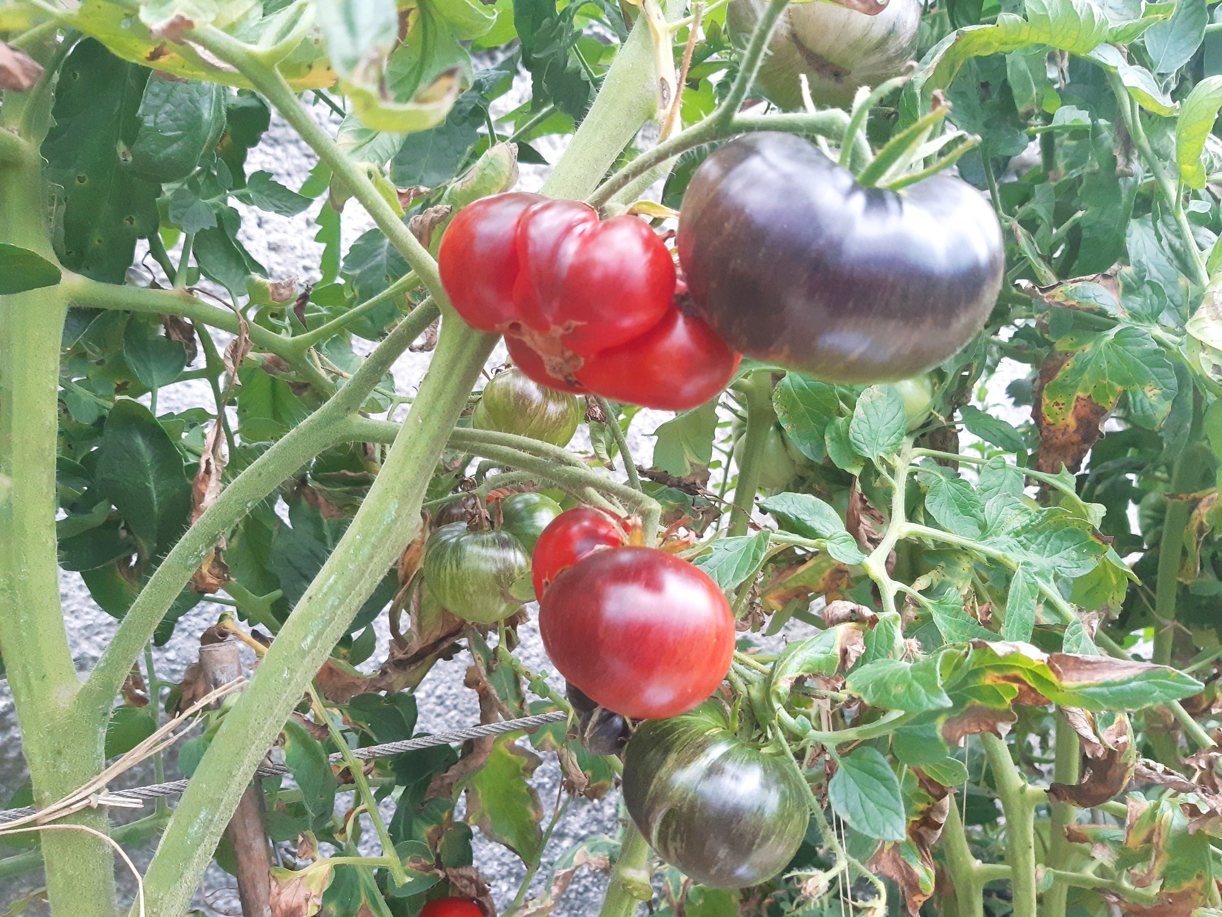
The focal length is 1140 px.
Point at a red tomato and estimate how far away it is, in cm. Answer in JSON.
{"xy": [582, 301], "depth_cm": 29.4}
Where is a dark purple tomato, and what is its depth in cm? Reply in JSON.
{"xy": [835, 262], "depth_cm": 27.4}
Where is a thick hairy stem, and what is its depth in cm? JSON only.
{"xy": [237, 509], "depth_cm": 36.9}
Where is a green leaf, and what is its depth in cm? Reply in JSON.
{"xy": [98, 164], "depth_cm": 42.7}
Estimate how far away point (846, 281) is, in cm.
27.4
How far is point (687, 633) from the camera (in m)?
0.355
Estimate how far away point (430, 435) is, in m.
0.330
